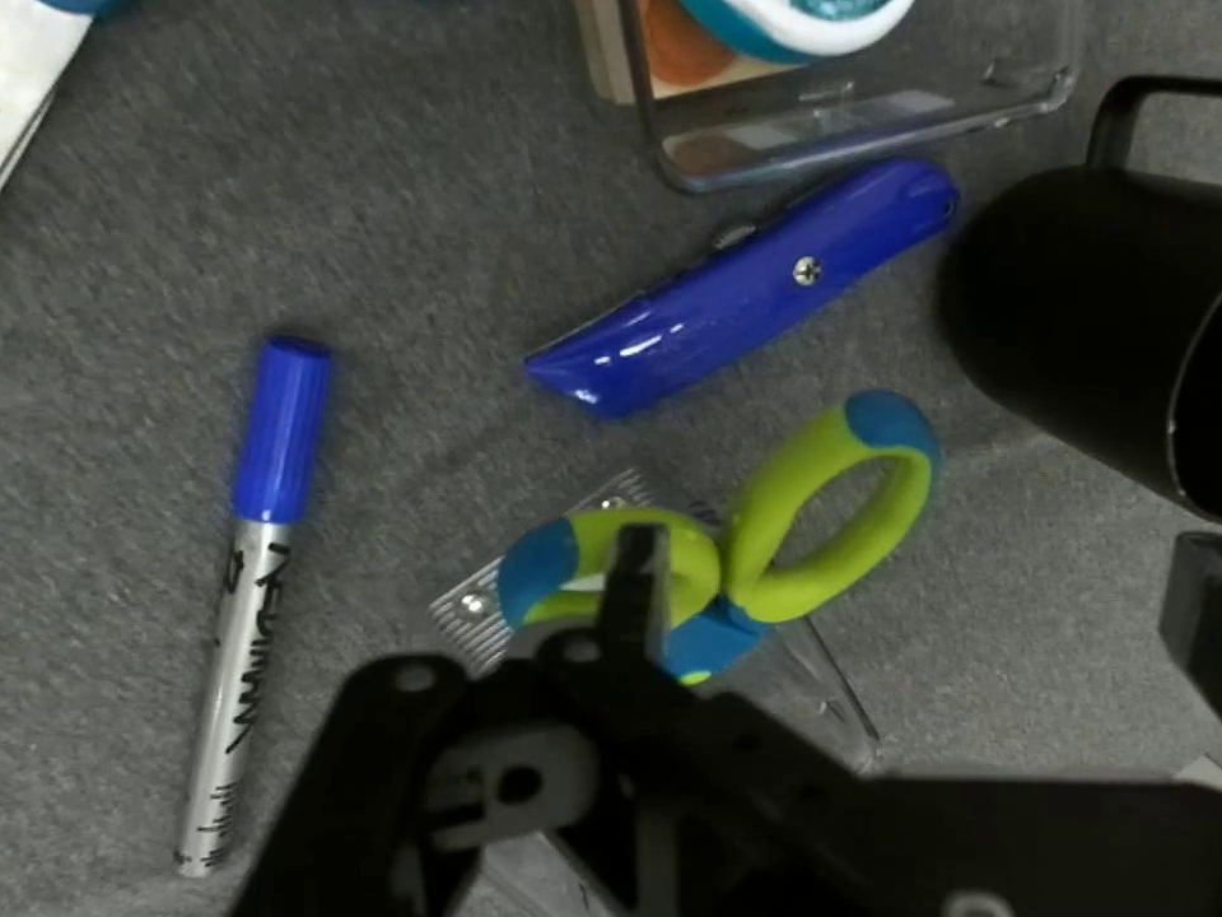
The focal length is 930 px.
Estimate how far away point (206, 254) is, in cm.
21.8
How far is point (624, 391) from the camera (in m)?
0.263
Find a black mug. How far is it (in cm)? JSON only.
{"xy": [1085, 293], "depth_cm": 25.0}
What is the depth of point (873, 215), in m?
0.273
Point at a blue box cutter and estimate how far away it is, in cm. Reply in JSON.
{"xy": [754, 301], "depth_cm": 26.6}
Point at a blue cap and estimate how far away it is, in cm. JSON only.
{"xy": [284, 433], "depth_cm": 22.7}
